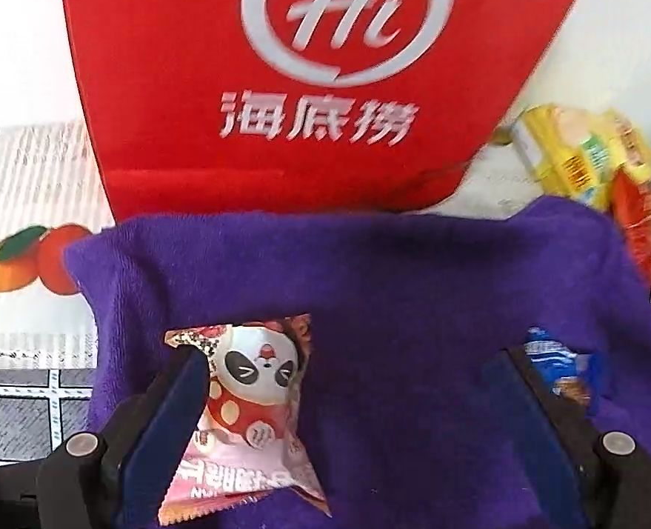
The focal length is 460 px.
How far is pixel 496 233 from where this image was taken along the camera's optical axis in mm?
278

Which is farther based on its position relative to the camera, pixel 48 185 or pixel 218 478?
pixel 48 185

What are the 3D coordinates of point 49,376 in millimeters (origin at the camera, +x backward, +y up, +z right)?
(-202, -60, -145)

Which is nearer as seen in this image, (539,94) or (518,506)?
(518,506)

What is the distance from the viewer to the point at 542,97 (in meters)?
0.397

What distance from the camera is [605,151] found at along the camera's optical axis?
32.3 cm

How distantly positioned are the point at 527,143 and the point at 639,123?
268 millimetres

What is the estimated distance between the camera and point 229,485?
0.542 feet

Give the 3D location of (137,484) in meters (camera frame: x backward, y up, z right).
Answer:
(-0.071, -0.040, -0.034)

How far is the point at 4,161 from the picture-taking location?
26.3 centimetres

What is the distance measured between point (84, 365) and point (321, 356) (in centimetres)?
12.8

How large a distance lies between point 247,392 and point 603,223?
0.278 metres

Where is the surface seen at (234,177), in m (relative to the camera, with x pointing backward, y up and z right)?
(-0.238, 0.046, -0.049)

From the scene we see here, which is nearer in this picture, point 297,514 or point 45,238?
point 297,514

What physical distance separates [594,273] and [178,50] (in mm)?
295

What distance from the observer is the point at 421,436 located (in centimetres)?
22.6

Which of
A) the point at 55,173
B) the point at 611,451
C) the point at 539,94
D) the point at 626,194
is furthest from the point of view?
the point at 539,94

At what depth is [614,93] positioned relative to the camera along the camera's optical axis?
0.413m

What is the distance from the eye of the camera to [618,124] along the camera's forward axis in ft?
1.151

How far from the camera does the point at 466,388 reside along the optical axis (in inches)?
9.67

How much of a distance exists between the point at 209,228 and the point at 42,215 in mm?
125

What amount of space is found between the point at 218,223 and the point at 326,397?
10.6 cm

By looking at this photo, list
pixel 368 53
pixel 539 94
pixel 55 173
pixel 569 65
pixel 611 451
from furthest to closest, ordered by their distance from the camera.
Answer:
pixel 539 94 > pixel 569 65 > pixel 55 173 > pixel 368 53 > pixel 611 451
